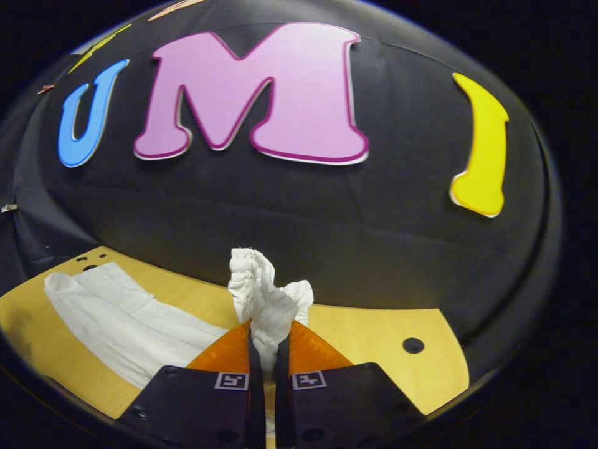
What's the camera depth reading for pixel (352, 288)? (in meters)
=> 0.387
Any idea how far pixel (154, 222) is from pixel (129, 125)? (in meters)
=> 0.243
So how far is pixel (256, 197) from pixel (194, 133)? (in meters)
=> 0.151
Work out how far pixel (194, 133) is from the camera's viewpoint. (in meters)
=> 0.242
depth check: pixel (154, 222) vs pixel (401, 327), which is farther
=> pixel (401, 327)
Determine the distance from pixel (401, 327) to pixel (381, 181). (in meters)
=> 0.491
